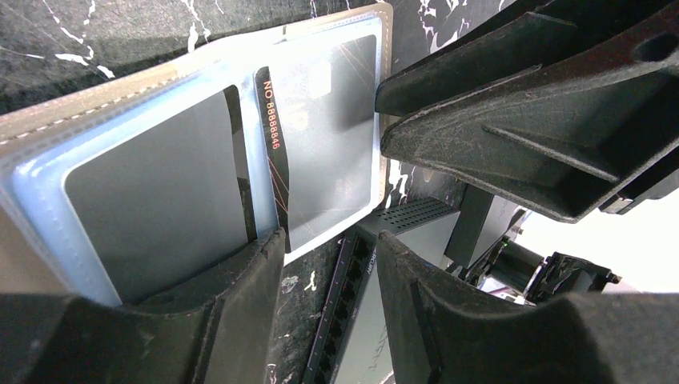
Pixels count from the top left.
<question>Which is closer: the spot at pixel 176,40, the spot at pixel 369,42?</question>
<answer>Measured from the camera, the closer of the spot at pixel 176,40 and the spot at pixel 369,42 is the spot at pixel 176,40.</answer>
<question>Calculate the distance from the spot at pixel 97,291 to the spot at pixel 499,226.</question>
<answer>The Euclidean distance from the spot at pixel 97,291 to the spot at pixel 499,226 measures 36.4cm.</answer>
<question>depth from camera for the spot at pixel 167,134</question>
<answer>The spot at pixel 167,134 sits 9.6cm from the camera.</answer>
